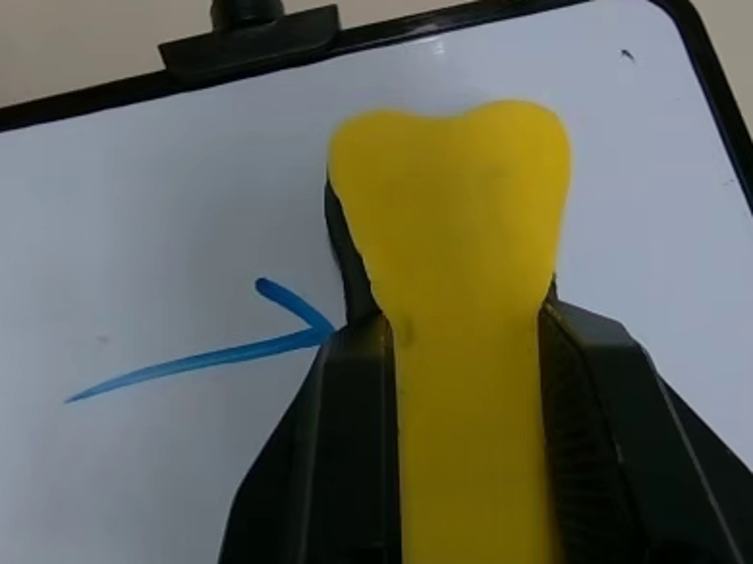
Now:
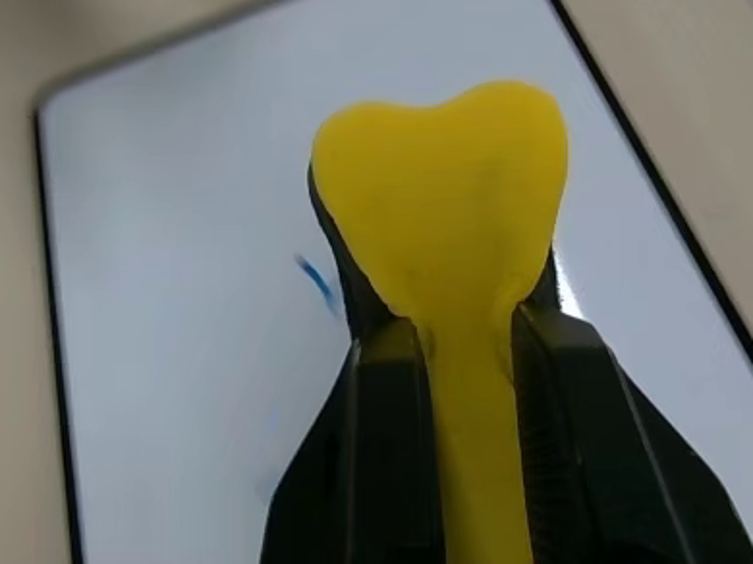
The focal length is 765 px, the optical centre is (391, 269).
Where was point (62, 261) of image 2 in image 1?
out of view
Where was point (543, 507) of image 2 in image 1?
on the gripper
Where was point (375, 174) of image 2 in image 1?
moved
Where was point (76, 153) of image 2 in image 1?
out of view
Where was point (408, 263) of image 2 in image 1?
moved
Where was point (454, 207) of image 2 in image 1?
moved
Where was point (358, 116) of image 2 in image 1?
moved
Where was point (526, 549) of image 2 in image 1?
on the gripper
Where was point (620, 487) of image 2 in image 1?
on the gripper
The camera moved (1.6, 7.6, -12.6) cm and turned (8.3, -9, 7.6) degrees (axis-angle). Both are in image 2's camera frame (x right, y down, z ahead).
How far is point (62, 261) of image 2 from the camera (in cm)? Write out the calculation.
Same point in image 1: out of view, so can't triangulate
Depth ≈ 25.9 cm
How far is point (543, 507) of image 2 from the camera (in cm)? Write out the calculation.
Same point in image 1: it moves with the camera, so can't triangulate
Depth ≈ 7.7 cm
